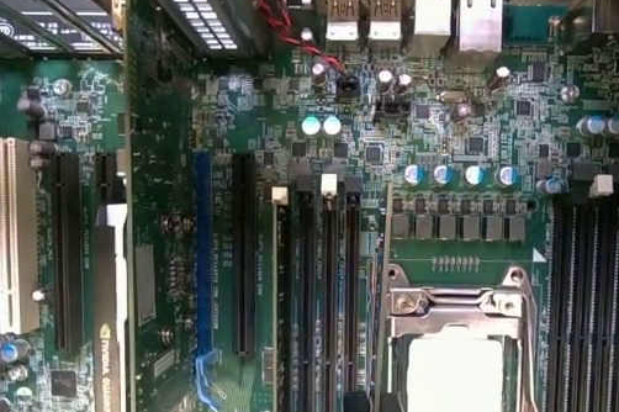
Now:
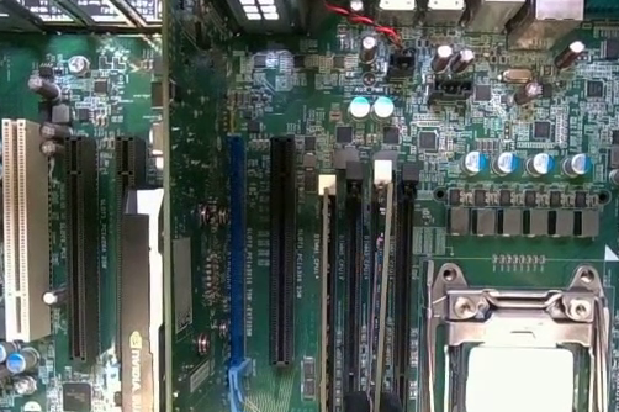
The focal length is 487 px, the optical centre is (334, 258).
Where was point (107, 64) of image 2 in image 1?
[88, 87]
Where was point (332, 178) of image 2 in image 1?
[284, 190]
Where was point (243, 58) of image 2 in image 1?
[209, 81]
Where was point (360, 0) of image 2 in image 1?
[310, 31]
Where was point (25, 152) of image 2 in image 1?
[14, 167]
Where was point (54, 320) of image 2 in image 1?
[43, 314]
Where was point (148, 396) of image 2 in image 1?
[116, 379]
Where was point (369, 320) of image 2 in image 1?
[322, 314]
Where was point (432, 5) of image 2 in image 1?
[372, 36]
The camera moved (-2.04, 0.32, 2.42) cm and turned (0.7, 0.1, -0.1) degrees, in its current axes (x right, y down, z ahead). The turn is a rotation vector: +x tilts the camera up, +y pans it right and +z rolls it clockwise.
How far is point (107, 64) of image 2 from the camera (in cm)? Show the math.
Same point in image 1: (88, 87)
Lens distortion: small
Corrected for the turn = (88, 87) rotated by (-0.7, -0.1, 0.1) degrees = (88, 93)
Parallax in y = 93 - 64 = 29 px
Pixels from centre = 93 - 258 = -165 px
Depth = (focal length * move down - pixels from centre * move ahead) / parallax = (487 * 0.32 - (-165) * 2.42) / 29 = (155.84 - (-399.3)) / 29 = 555.14 / 29 = 19.1 cm
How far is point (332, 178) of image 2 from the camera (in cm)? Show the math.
Same point in image 1: (284, 190)
Lens distortion: small
Corrected for the turn = (284, 190) rotated by (-0.7, -0.1, 0.1) degrees = (283, 196)
Parallax in x = 283 - 332 = -49 px
Pixels from centre = 283 - 334 = -51 px
Depth = (focal length * move right - pixels from centre * move ahead) / parallax = (487 * (-2.04) - (-51) * 2.42) / (-49) = (-993.48 - (-123.42)) / (-49) = -870.06 / (-49) = 17.8 cm
